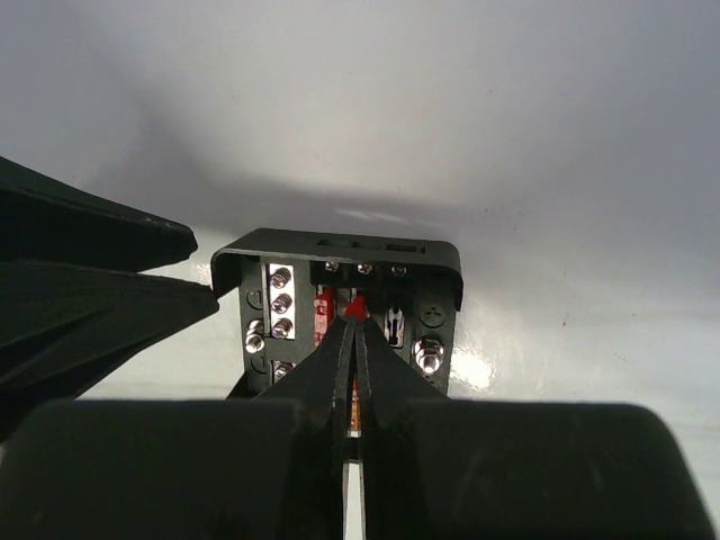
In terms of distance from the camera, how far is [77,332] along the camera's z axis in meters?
0.131

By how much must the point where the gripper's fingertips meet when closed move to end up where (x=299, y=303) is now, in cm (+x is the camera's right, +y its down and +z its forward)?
(-1.8, -0.7, 1.3)

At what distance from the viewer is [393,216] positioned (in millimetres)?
171

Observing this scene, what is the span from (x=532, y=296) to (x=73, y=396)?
16.6 centimetres

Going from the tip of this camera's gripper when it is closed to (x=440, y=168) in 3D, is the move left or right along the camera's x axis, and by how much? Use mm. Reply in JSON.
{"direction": "right", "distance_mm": 34}

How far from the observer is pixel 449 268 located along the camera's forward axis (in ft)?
0.466

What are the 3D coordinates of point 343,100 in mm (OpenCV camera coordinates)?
(-7, -63, 160)

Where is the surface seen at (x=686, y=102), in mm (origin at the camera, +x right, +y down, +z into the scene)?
(105, -55, 141)

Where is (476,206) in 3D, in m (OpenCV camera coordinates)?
(0.042, -0.025, 0.164)

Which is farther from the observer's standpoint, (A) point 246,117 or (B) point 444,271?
(A) point 246,117

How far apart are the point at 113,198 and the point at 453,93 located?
0.148m

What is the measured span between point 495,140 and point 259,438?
0.147 meters

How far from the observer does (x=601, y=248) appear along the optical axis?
16.1 cm

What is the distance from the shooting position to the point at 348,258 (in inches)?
5.83

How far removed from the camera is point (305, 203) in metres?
0.176

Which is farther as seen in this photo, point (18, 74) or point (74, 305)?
point (18, 74)

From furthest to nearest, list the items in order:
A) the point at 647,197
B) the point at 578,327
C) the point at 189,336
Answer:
1. the point at 189,336
2. the point at 578,327
3. the point at 647,197

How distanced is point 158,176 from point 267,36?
73 millimetres

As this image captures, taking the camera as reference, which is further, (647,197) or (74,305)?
(647,197)

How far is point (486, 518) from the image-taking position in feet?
0.095

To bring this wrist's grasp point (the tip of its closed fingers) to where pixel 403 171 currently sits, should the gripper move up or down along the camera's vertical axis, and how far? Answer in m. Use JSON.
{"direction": "up", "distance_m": 0.056}

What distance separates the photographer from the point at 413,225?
171 millimetres

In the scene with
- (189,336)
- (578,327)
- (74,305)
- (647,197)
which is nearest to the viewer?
(74,305)

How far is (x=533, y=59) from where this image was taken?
145 millimetres

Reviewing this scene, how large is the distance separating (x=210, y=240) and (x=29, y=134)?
91 millimetres

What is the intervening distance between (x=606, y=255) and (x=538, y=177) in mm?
39

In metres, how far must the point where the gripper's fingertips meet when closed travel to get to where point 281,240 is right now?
0.042
